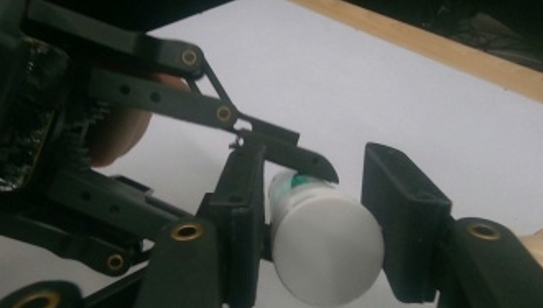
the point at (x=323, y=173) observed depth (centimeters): 13.1
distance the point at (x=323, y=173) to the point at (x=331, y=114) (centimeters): 22.8
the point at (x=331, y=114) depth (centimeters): 35.1
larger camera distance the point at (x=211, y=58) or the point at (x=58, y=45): point at (x=211, y=58)
